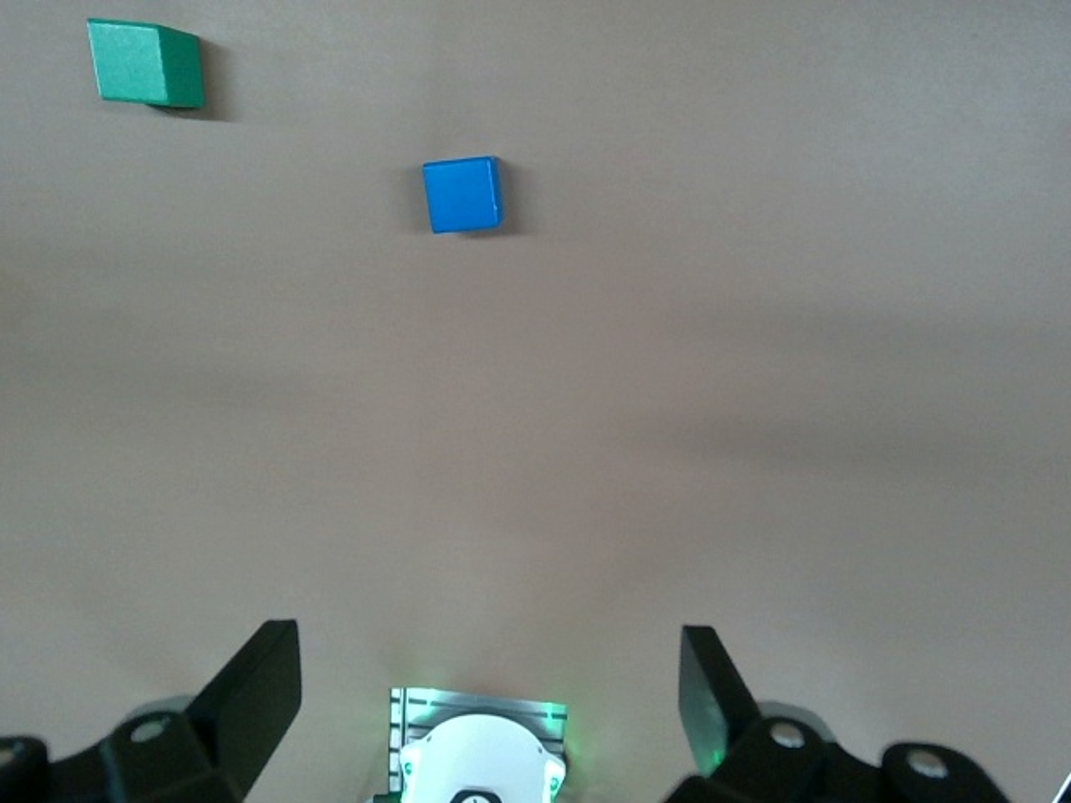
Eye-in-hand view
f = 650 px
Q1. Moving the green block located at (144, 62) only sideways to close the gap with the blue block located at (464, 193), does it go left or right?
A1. Right.

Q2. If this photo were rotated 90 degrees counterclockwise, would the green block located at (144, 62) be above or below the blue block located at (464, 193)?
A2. Below.

